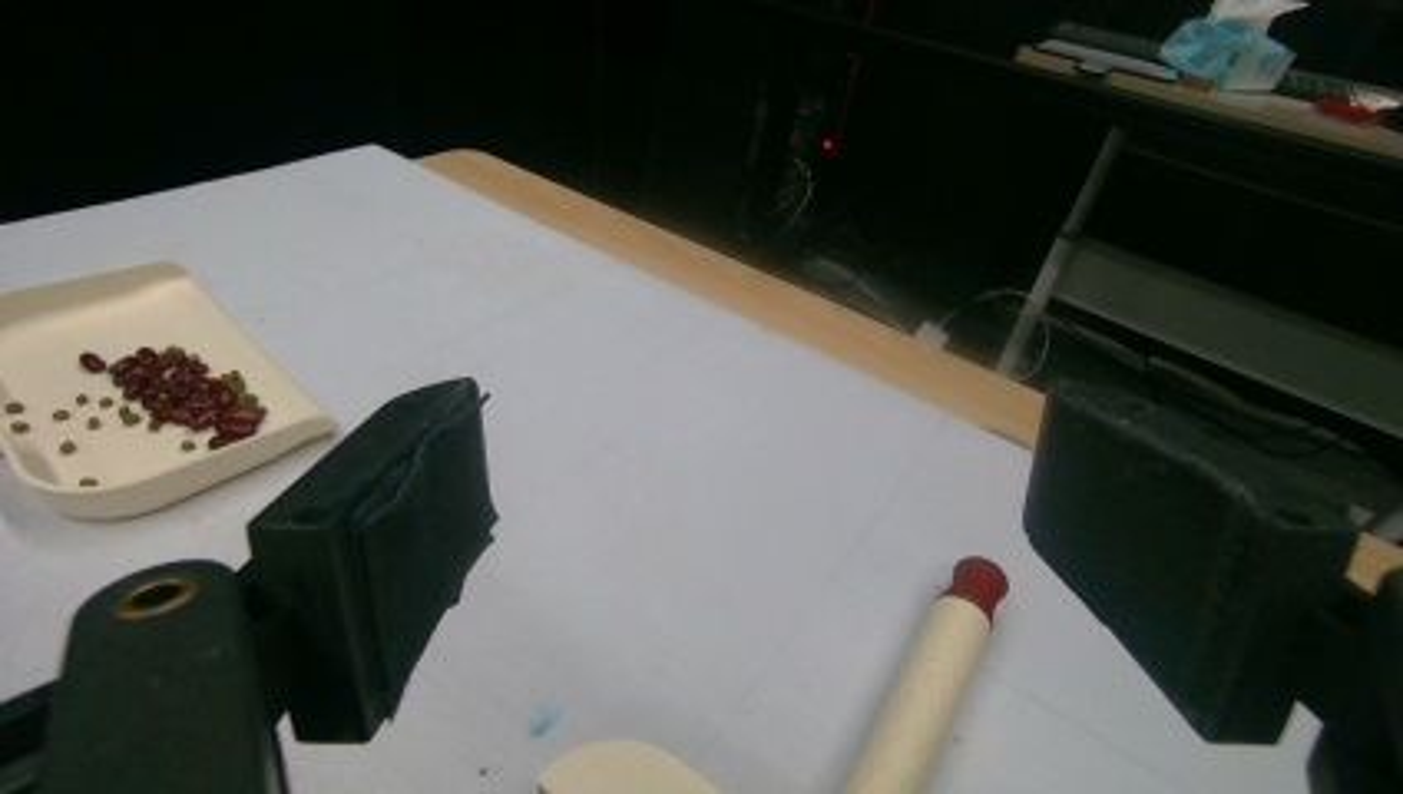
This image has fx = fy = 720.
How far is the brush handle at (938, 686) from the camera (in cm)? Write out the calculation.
Actual size ≈ 2.2 cm
Edge pixels: (902, 670), (962, 697)
Apparent size = √((962 − 902)² + (697 − 670)²) = 66 px
Distance from the camera = focal length × actual size / apparent size = 720 × 2.2 / 66 = 24.0 cm
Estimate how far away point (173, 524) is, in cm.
27.5
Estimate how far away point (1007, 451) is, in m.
0.379
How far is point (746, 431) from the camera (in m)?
0.365
